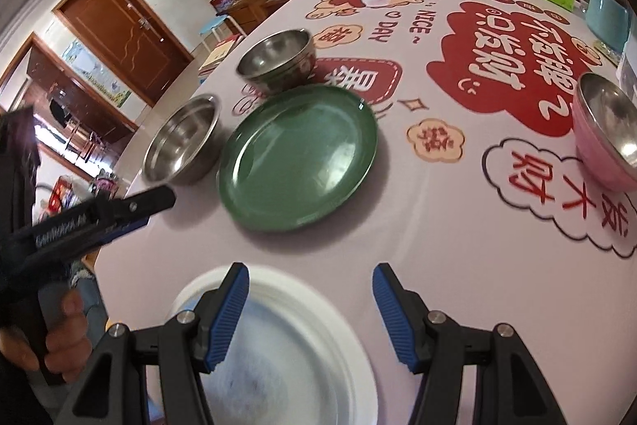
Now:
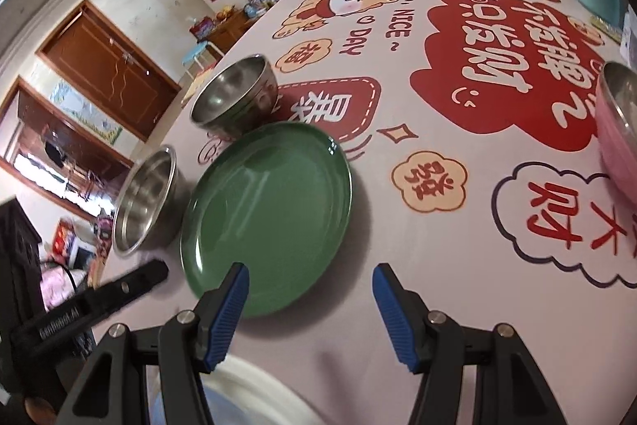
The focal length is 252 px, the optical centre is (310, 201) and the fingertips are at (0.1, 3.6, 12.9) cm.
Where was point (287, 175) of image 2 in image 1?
[324, 125]
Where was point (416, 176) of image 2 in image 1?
[425, 135]
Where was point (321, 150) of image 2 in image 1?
[355, 108]
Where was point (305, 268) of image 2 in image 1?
[335, 192]
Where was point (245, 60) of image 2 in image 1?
[290, 32]
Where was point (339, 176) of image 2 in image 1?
[368, 130]
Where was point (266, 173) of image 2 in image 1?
[304, 122]
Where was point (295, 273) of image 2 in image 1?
[325, 196]
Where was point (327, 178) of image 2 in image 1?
[359, 130]
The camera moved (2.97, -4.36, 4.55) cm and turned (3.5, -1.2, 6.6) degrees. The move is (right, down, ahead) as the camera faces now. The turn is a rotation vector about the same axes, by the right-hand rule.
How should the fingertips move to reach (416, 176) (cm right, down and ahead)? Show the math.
Match in image 1: (425, 135)
Lens distortion: too large to triangulate
Depth ≈ 17.2 cm
Right of the camera ≈ 7.7 cm
Down from the camera ≈ -1.8 cm
From the fingertips = (right, down, depth) − fingertips = (7.7, -1.8, 17.2) − (0.1, 3.6, 12.9) = (7.6, -5.4, 4.3) cm
Would the fingertips close on that exact spot? no
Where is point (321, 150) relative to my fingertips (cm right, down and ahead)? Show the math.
Match in image 1: (355, 108)
Lens distortion: too large to triangulate
Depth ≈ 20.0 cm
Right of the camera = (x − centre x) × depth / focal length = (321 − 310) × 20.0 / 252 = 0.9 cm
Down from the camera = (y − centre y) × depth / focal length = (150 − 201) × 20.0 / 252 = -4.0 cm
From the fingertips = (right, down, depth) − fingertips = (0.9, -4.0, 20.0) − (0.1, 3.6, 12.9) = (0.8, -7.6, 7.1) cm
Would the fingertips close on that exact spot? no
